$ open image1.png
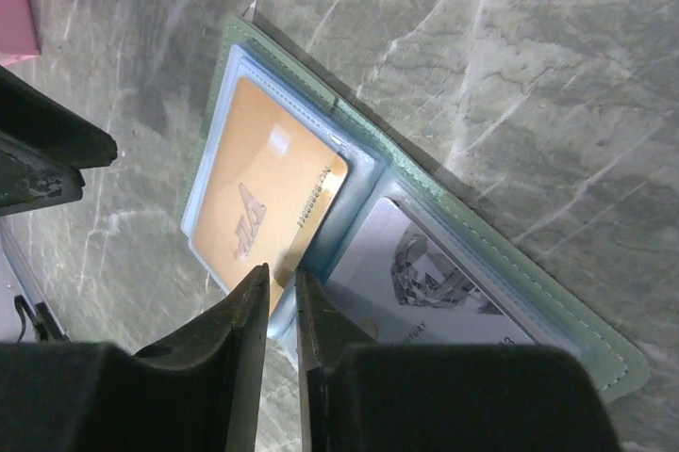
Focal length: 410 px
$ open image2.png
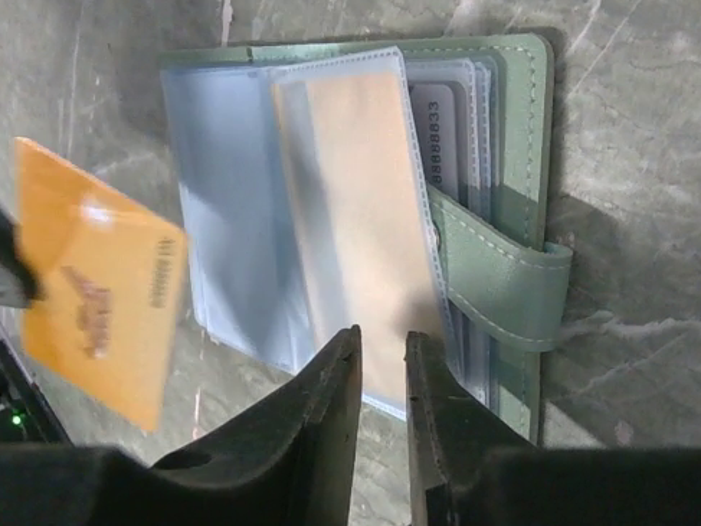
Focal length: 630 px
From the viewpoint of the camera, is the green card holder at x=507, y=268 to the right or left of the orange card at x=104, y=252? right
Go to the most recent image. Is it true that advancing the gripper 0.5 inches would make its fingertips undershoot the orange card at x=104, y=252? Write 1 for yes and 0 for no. 1
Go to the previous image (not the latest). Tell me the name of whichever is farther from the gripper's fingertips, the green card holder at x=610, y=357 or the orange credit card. the green card holder
